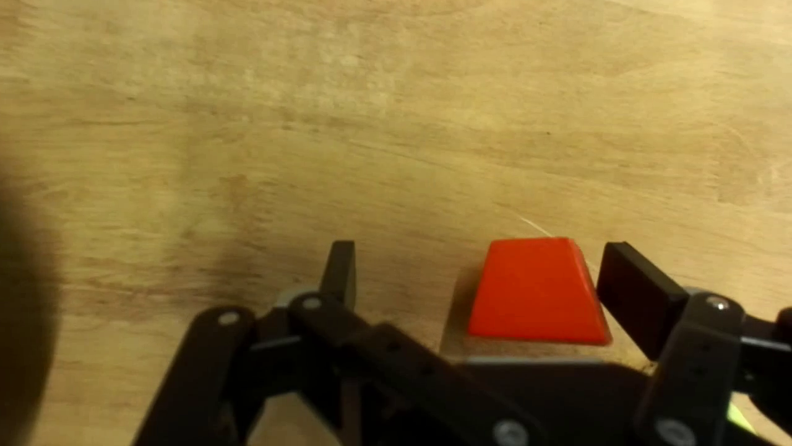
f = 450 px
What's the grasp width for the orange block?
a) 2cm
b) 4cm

b

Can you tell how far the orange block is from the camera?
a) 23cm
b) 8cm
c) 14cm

c

